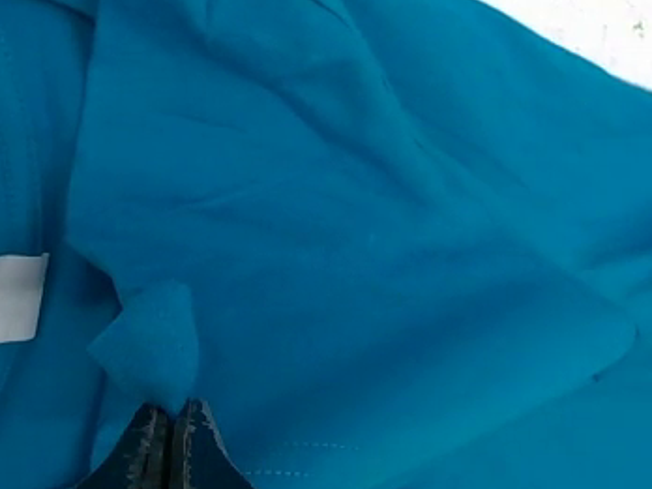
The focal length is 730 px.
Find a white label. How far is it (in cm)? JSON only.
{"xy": [12, 285], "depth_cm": 21.0}
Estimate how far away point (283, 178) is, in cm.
23.1
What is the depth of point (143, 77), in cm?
21.1
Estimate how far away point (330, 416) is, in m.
0.254
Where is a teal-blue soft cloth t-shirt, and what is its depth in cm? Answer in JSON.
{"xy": [474, 287], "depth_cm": 26.5}
